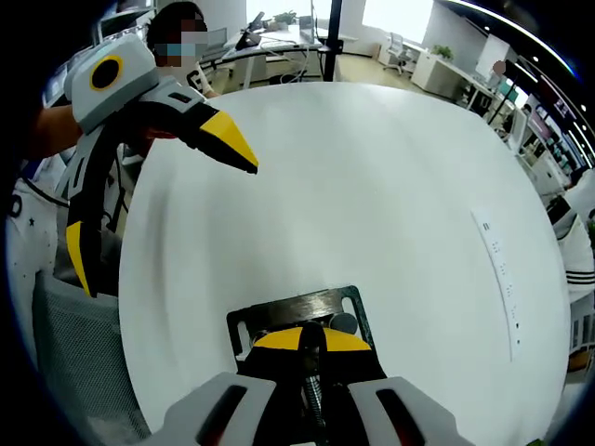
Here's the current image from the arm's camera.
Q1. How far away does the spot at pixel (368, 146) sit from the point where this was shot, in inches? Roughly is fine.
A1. I'd estimate 12 in.

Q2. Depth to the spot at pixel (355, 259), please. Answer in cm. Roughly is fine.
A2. 21 cm, roughly.

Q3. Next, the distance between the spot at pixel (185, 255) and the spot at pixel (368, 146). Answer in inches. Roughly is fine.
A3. I get 13 in.

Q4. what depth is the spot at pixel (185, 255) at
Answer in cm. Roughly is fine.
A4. The spot at pixel (185, 255) sits about 21 cm away.

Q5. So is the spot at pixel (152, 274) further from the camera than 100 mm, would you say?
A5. yes

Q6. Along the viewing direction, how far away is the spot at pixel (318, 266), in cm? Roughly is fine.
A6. Close to 21 cm.

